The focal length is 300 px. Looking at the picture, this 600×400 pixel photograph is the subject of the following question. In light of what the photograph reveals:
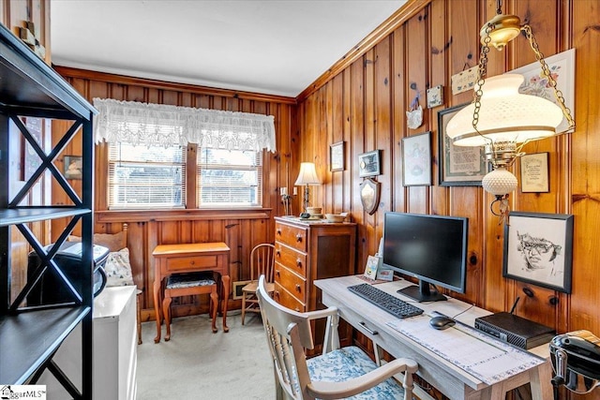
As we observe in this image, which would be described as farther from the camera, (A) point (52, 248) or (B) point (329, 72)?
(B) point (329, 72)

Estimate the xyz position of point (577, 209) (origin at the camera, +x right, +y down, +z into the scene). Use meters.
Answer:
(1.09, 0.04, 1.19)

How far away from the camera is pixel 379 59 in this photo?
2.35 metres

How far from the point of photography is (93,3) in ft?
6.52

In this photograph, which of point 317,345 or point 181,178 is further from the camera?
point 181,178

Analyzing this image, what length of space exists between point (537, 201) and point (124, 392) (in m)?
2.15

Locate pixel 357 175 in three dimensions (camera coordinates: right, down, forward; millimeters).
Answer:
(499, -211, 2615)

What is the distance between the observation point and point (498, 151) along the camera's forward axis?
1.11 m

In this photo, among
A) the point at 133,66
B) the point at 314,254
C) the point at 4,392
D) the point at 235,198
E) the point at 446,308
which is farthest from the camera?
the point at 235,198

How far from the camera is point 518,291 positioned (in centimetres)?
139

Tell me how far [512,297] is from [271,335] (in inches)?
44.7

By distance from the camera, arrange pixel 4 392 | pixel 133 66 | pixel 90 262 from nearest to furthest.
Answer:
pixel 4 392 → pixel 90 262 → pixel 133 66

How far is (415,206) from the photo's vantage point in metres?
1.99

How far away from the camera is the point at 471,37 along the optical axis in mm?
1614

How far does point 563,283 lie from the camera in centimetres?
121

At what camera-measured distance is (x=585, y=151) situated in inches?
45.8

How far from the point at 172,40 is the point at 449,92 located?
7.03ft

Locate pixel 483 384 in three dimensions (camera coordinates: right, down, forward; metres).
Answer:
(0.59, 0.59, 0.97)

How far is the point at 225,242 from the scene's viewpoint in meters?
3.60

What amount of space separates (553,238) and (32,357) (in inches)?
72.5

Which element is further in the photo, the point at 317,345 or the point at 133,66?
the point at 133,66

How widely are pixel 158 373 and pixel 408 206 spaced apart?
7.36 ft

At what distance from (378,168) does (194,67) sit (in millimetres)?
2079
